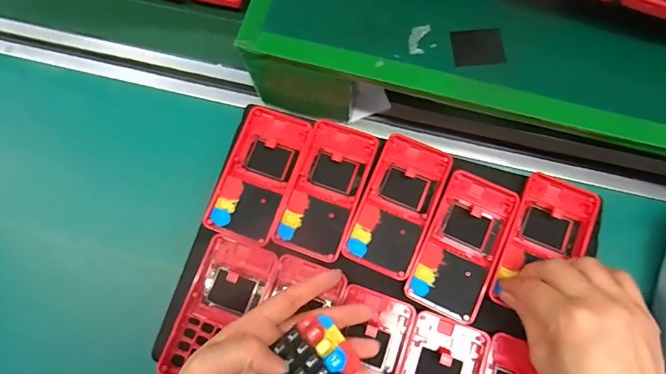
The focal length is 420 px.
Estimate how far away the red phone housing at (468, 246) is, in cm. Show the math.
Edge pixels: (490, 182), (436, 311)
Physical size ≈ 12.3 cm
Size in the image = √((490 - 436)² + (311 - 182)²) = 140 px
Depth = focal length · physical size / size in the image = 420 · 12.3 / 140 = 36.9 cm
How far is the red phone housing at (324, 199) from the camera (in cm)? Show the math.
Edge pixels: (351, 128), (302, 254)
Physical size ≈ 12.3 cm
Size in the image = √((351 - 302)² + (254 - 128)²) = 135 px
Depth = focal length · physical size / size in the image = 420 · 12.3 / 135 = 38.3 cm
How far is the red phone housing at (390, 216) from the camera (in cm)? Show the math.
Edge pixels: (423, 143), (371, 269)
Physical size ≈ 12.1 cm
Size in the image = √((423 - 371)² + (269 - 143)²) = 136 px
Depth = focal length · physical size / size in the image = 420 · 12.1 / 136 = 37.4 cm
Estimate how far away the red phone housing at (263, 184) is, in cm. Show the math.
Edge pixels: (285, 114), (235, 238)
Physical size ≈ 12.4 cm
Size in the image = √((285 - 235)² + (238 - 114)²) = 134 px
Depth = focal length · physical size / size in the image = 420 · 12.4 / 134 = 38.9 cm
